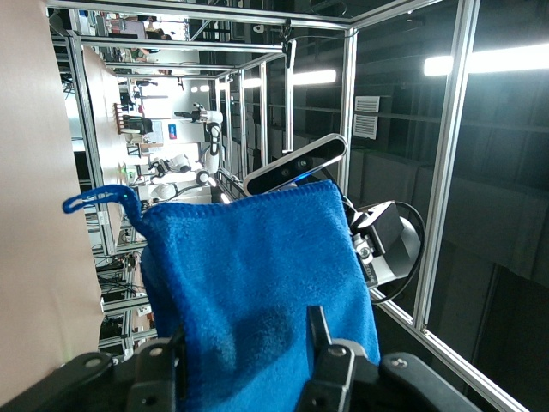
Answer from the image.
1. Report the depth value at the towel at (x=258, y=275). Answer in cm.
18.4 cm
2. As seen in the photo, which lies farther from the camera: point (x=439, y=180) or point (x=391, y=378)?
point (x=439, y=180)
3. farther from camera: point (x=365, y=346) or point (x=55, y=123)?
point (x=55, y=123)
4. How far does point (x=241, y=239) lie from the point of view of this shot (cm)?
18.9 cm
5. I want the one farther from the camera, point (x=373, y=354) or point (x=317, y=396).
point (x=373, y=354)
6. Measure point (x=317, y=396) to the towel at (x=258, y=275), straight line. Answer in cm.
10.2 cm
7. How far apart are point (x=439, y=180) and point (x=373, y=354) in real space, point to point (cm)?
92.0 cm
